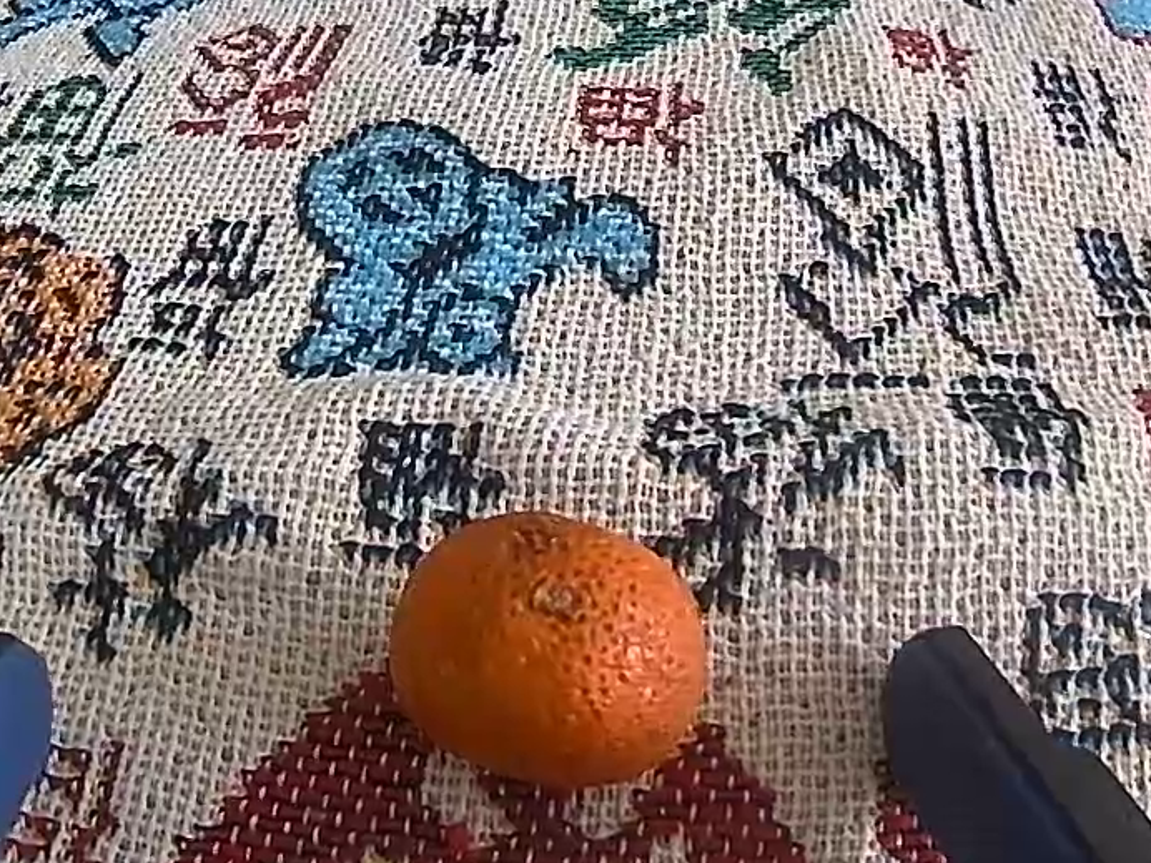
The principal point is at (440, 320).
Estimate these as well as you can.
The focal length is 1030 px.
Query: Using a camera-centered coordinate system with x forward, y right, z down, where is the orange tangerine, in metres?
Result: (0.090, 0.008, 0.027)
